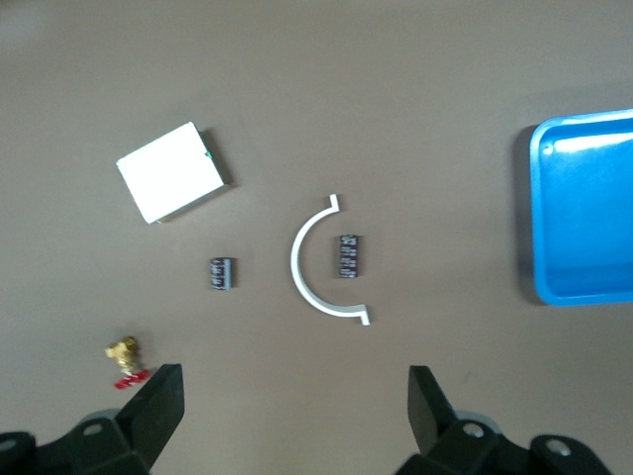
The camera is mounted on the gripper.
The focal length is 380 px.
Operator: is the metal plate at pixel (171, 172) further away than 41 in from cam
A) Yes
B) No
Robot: B
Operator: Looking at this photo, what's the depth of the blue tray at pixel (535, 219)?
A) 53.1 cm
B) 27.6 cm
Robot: A
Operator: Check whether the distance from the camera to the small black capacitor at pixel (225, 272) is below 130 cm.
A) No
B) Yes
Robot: B
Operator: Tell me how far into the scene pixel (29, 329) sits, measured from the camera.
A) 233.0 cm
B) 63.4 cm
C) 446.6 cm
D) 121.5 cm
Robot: B
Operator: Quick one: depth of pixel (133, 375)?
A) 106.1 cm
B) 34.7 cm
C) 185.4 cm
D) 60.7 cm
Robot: D
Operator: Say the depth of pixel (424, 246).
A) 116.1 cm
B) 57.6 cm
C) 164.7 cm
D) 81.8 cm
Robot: B
